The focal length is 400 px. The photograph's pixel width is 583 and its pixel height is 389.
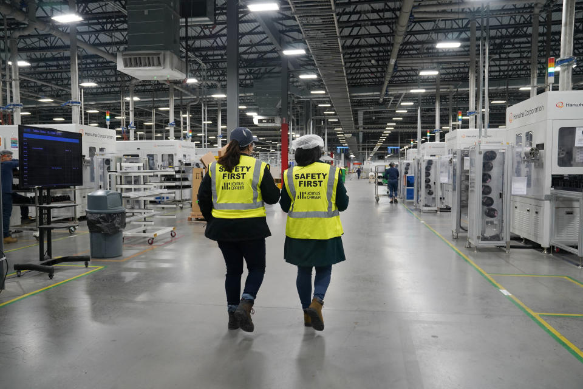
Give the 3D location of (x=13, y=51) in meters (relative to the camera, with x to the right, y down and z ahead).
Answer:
(-8.95, -4.61, 12.84)

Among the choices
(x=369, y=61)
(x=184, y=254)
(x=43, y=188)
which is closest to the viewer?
(x=43, y=188)

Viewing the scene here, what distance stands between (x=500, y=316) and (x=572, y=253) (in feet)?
10.7

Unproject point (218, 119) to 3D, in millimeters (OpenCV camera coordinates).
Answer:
(-4319, -4463, 23719)

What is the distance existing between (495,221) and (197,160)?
47.1 ft

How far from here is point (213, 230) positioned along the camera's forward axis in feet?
10.3

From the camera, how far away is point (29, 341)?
10.4 feet

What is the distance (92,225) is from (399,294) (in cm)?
449

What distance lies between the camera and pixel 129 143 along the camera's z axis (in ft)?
54.2

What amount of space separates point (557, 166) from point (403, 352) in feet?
16.4

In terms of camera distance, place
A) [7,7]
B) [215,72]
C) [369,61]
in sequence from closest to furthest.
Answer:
[7,7] < [369,61] < [215,72]

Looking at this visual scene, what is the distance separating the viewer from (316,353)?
2.94m

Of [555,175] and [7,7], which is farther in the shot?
[7,7]

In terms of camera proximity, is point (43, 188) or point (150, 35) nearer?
point (43, 188)

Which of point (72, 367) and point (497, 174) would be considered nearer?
point (72, 367)

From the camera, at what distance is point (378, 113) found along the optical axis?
32250 mm

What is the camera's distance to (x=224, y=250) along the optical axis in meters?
3.20

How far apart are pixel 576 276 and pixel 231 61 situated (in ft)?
28.6

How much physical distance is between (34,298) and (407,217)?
926 centimetres

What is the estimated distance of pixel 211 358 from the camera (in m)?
2.85

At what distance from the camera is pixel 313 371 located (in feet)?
8.80

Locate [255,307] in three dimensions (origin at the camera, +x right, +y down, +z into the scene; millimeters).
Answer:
(-351, 1121, 3943)

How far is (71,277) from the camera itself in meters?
5.09
